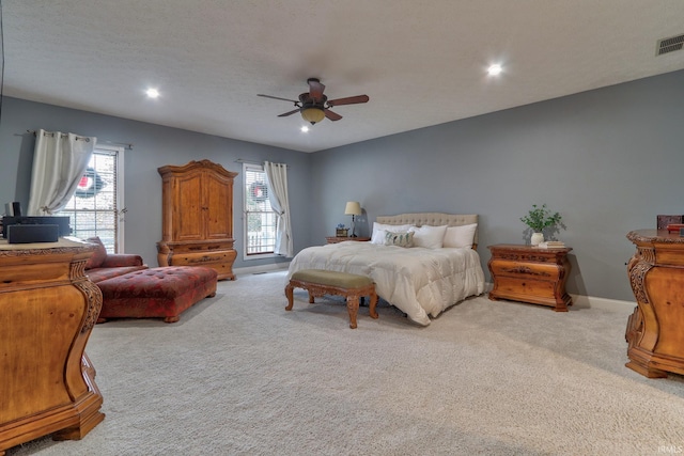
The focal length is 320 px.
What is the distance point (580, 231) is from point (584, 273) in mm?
551

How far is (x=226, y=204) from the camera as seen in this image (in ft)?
19.4

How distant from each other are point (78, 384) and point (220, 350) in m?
1.14

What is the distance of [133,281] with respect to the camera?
3562 millimetres

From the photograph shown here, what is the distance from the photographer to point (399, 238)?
5.00 metres

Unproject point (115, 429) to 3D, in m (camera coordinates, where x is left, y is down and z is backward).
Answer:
(1.17, 1.05, -1.66)

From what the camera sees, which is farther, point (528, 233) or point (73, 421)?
point (528, 233)

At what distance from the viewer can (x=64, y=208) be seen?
15.2 ft

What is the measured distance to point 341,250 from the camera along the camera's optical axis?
435cm

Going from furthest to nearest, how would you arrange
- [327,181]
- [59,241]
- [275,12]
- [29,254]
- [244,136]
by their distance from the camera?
1. [327,181]
2. [244,136]
3. [275,12]
4. [59,241]
5. [29,254]

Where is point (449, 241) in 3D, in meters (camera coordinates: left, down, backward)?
(-1.68, 0.22, -5.02)

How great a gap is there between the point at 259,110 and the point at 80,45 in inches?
83.1

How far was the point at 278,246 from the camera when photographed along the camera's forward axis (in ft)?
23.2

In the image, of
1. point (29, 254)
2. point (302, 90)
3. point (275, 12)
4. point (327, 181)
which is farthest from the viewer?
point (327, 181)

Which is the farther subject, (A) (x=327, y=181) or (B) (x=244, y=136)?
(A) (x=327, y=181)

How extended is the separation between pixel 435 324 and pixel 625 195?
2.82 meters

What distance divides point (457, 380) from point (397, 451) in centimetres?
84

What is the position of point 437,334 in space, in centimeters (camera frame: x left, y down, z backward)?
(-91, 102, -305)

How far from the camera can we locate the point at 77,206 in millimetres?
4785

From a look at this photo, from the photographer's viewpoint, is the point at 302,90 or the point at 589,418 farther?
the point at 302,90

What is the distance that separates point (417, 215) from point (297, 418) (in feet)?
14.6

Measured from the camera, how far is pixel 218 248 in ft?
18.9

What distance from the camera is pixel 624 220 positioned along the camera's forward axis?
3.84 meters
